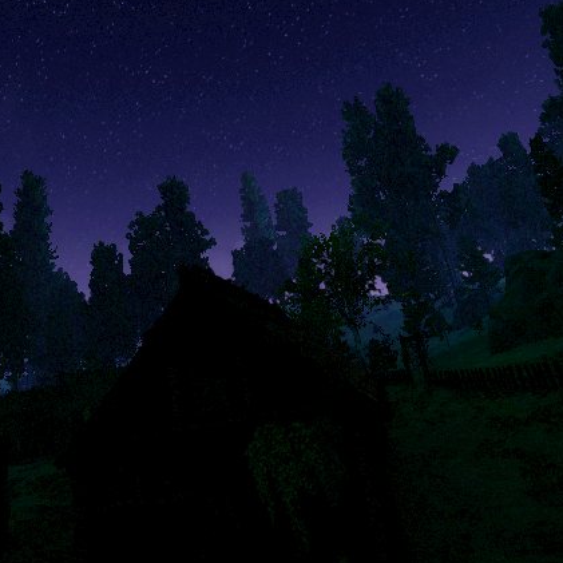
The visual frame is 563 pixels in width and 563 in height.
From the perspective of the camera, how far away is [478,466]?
674 inches

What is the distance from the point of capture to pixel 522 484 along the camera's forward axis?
1424 cm

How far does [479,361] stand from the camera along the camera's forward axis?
152ft

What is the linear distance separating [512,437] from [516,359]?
22.8 metres

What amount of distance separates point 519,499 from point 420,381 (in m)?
22.2

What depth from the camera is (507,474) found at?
15.5 m

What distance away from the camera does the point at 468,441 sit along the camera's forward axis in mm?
20511

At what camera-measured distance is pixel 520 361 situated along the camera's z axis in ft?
111

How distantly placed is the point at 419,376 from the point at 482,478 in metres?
41.8

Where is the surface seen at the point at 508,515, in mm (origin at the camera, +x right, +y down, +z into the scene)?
(6023, 6157, 12071)

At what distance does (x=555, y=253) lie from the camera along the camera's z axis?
6080 centimetres

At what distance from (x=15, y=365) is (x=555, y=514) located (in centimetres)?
8927

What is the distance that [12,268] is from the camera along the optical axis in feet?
254

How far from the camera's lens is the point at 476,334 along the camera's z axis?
7051cm

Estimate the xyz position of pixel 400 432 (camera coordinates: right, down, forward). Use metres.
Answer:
(6.58, 8.29, 24.70)

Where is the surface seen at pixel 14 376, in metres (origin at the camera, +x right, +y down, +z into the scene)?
(-49.56, 17.31, 79.27)
